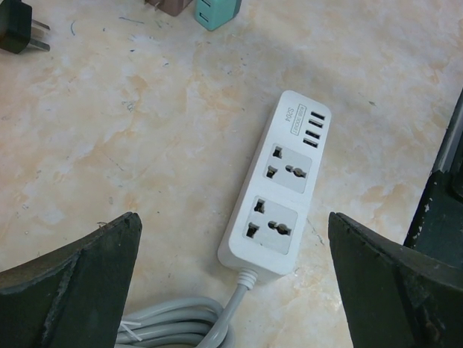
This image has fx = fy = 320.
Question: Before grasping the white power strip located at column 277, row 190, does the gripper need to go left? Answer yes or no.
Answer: no

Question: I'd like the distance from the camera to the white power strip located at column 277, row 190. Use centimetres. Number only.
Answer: 23.8

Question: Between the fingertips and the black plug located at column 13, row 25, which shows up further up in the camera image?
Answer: the black plug located at column 13, row 25

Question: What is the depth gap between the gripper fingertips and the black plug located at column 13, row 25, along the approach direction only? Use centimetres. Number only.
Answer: 17.1

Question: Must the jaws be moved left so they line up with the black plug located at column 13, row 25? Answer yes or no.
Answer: yes

